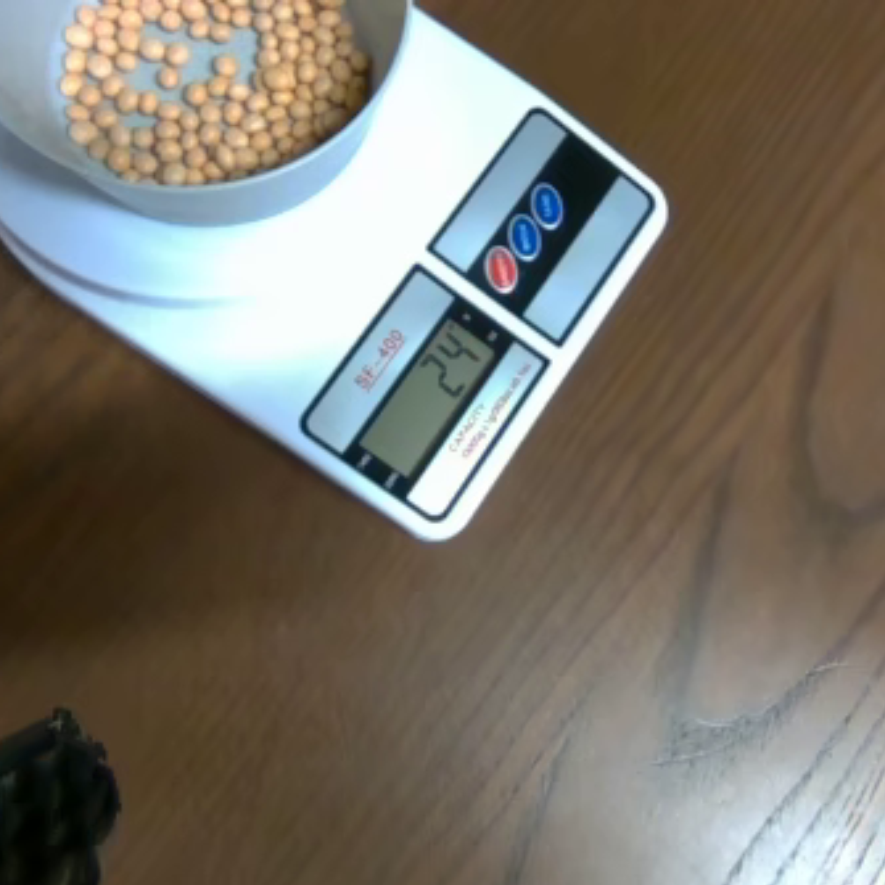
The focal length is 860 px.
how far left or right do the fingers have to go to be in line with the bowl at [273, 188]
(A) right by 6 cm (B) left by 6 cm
B

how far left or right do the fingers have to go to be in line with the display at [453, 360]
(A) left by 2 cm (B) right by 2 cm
A

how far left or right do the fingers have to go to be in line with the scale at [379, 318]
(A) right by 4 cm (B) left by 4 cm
B

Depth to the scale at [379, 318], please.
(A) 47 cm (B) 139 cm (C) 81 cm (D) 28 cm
D

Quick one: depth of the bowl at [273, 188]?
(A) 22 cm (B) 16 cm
A

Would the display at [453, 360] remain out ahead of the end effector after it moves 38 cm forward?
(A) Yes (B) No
B

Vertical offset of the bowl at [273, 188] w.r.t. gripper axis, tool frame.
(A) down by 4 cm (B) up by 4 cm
B

